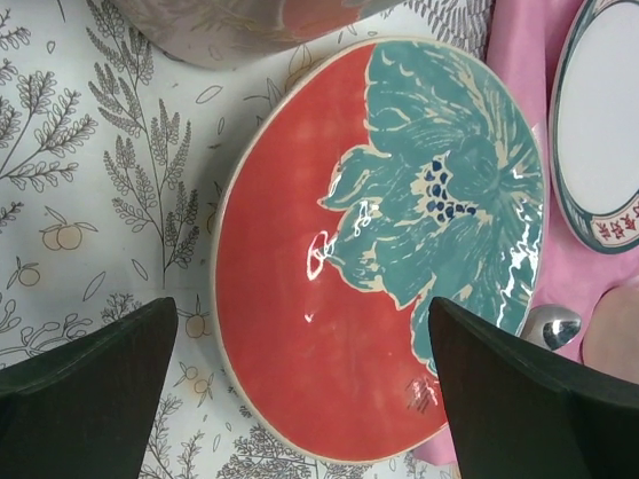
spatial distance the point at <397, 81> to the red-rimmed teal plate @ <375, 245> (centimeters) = 8
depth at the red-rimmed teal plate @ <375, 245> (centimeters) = 23
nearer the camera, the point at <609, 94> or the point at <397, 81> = point at <397, 81>
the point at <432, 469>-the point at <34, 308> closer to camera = point at <34, 308>
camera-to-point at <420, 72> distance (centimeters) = 22
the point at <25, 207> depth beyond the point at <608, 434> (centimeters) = 10
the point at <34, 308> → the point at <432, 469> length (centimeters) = 27
